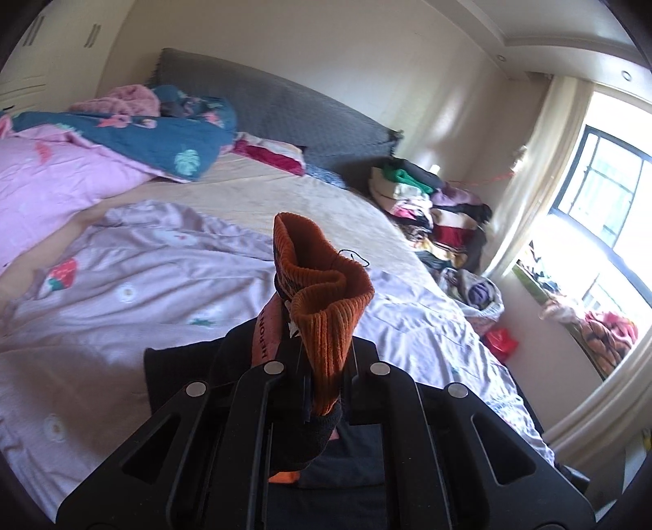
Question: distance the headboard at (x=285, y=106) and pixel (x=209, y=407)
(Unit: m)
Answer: distance from the headboard at (x=285, y=106) to pixel (x=209, y=407) is roughly 1.99m

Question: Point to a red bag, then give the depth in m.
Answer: (x=501, y=343), 1.40m

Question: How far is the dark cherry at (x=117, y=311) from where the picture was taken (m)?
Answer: I'd need a view that shows the dark cherry, and this one doesn't.

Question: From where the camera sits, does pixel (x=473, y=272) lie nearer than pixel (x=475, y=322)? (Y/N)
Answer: N

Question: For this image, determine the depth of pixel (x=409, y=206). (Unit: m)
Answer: The estimated depth of pixel (x=409, y=206) from the camera is 1.65m.

